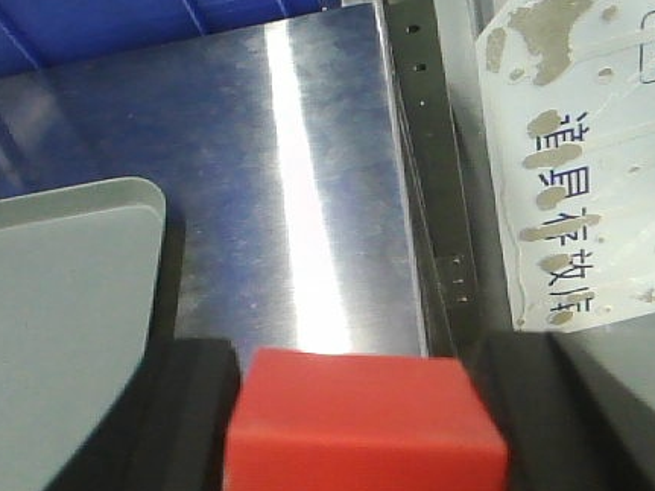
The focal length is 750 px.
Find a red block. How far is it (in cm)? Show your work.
Position in the image: (363, 464)
Endpoints: (225, 460), (505, 460)
Size in pixels = 505 − 225 = 280 px
True size ≈ 3.3 cm
Distance from the camera = focal length × true size / size in pixels = 750 × 3.3 / 280 = 8.8 cm
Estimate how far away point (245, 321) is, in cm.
38.7
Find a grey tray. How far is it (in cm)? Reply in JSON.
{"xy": [9, 306], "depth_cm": 42.2}
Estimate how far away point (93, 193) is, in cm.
45.6
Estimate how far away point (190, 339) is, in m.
0.108
